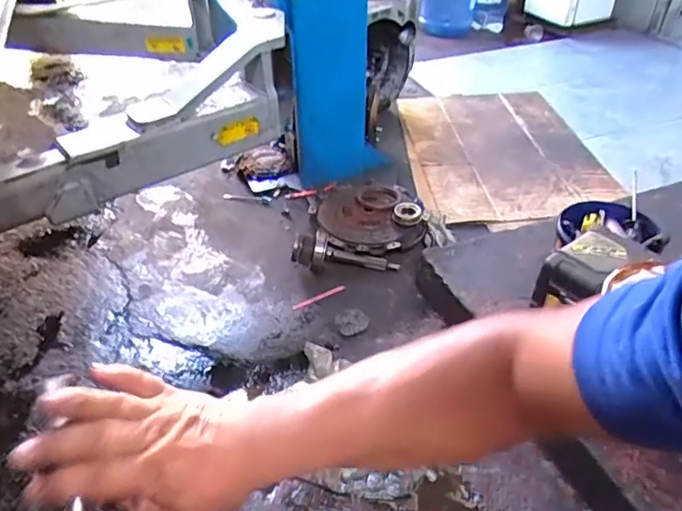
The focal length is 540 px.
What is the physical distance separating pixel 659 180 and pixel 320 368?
122.9 cm

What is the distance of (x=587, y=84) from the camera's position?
1.831 meters

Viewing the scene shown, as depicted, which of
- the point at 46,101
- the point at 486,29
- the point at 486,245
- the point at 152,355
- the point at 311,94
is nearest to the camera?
the point at 152,355

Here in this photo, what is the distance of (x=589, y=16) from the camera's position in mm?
2291

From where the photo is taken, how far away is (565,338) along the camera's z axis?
14.41 inches

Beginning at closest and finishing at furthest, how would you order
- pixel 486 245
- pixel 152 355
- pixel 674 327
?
pixel 674 327, pixel 152 355, pixel 486 245

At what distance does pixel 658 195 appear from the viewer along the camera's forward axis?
1.252 metres

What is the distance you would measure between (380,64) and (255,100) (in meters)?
0.995

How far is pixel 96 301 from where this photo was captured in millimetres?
1161

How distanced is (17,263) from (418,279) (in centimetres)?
91.9

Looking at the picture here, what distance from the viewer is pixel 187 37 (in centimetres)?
140.0

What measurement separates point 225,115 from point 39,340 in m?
0.581

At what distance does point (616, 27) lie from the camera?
226.0cm

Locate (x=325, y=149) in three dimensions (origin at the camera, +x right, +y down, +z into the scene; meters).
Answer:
(-0.041, -0.285, 1.444)

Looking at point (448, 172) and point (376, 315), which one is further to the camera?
point (448, 172)

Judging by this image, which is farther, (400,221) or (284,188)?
(284,188)

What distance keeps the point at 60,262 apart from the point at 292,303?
569 mm

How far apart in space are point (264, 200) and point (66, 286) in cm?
51.6

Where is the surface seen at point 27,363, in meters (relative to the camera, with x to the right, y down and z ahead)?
(-0.599, 0.207, 1.030)

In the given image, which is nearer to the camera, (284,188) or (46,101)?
(284,188)

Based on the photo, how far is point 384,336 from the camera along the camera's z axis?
1070mm

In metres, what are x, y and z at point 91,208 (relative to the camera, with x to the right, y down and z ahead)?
(-0.426, -0.081, 0.918)

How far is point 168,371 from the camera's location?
103.0 cm
